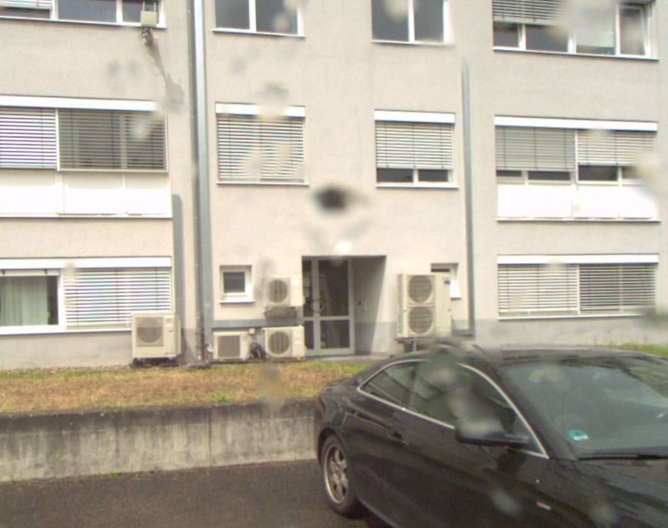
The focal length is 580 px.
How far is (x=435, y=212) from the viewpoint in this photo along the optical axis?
530 inches

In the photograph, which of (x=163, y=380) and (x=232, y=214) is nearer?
(x=163, y=380)

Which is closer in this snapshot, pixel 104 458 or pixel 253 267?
pixel 104 458

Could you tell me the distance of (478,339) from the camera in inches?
535

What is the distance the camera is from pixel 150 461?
18.0 ft

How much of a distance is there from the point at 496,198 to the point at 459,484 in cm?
1168

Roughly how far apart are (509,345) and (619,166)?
5011 mm

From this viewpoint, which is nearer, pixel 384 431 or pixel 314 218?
pixel 384 431

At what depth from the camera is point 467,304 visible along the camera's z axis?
13570 mm

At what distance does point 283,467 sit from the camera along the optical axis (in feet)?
19.8

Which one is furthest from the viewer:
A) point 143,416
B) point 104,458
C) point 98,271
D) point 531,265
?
point 531,265

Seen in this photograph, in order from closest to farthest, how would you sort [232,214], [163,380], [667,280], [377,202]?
[163,380] < [232,214] < [377,202] < [667,280]

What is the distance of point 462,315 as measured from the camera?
1353 cm

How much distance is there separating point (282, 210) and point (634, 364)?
7070 millimetres

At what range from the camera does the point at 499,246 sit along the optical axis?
13990mm

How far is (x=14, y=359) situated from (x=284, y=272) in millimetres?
5579

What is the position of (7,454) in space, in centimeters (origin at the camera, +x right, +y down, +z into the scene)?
(-314, 182, 492)

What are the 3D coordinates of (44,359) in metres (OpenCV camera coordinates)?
(-5.44, 1.74, 9.95)

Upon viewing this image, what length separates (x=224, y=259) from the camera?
11.5m

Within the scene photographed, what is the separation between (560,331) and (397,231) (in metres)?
4.53

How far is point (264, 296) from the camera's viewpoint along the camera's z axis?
11.3 metres

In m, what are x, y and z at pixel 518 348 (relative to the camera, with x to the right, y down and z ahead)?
(3.88, 1.96, 13.98)

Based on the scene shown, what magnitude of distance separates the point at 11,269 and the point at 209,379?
426cm
